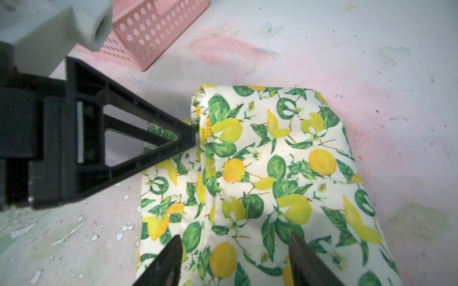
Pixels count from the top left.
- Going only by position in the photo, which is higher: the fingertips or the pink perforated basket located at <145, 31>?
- The pink perforated basket located at <145, 31>
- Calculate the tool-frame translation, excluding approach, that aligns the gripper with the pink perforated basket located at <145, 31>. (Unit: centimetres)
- Left 14.6 centimetres, up 13.3 centimetres
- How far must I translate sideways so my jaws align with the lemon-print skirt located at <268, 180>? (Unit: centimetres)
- Right 3.2 centimetres
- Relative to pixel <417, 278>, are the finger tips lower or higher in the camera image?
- Higher
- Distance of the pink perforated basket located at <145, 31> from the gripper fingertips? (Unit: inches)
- 13.2 inches
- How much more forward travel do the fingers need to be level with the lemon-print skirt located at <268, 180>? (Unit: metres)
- 0.052 metres
